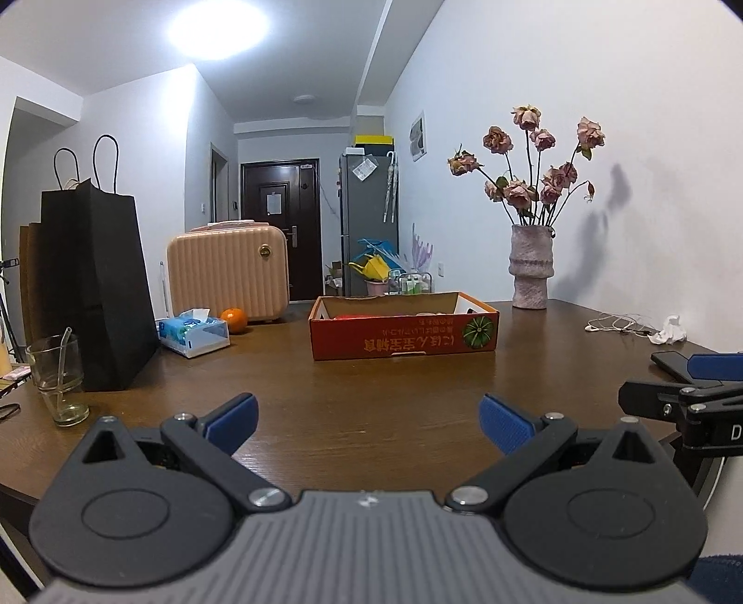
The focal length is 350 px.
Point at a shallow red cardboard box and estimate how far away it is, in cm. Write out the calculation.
Position in the image: (426, 324)
Endpoints: (310, 329), (498, 321)
Apparent size = sqrt((498 - 310)^2 + (329 - 321)^2) = 188 px
Real size ≈ 32.2 cm
Depth = focal length * real size / apparent size = 350 * 32.2 / 188 = 59.9 cm
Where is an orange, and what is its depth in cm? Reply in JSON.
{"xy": [236, 317], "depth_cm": 73.7}
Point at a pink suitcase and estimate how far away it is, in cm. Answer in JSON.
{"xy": [218, 269], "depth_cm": 77.7}
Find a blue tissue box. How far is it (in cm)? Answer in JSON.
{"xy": [184, 334], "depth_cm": 56.9}
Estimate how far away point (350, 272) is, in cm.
353.4
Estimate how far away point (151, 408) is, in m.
0.387
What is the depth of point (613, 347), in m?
0.565
